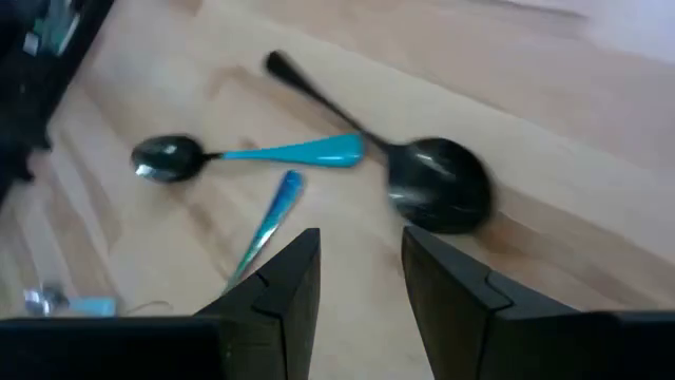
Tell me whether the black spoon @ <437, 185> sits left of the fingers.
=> no
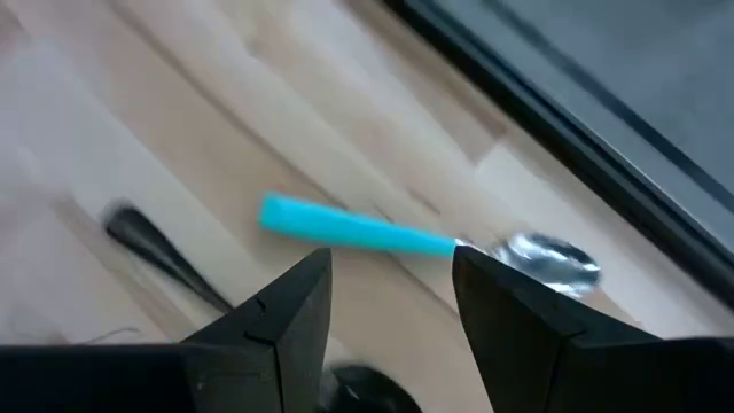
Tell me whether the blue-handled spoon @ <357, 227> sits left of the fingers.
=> yes
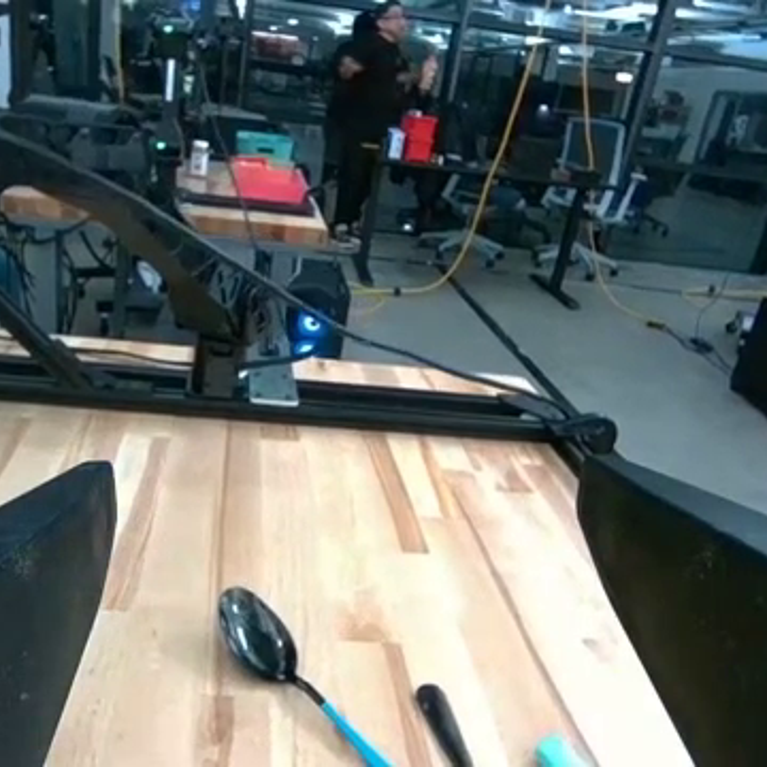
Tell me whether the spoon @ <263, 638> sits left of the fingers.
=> yes
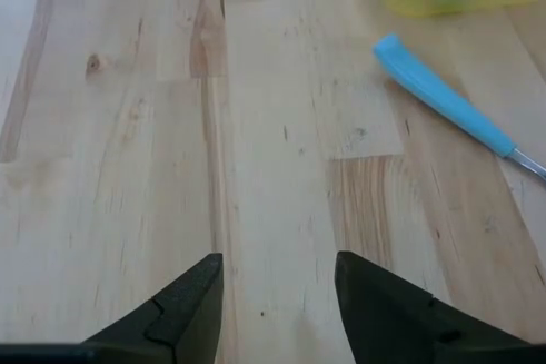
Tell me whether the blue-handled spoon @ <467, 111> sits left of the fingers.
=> no
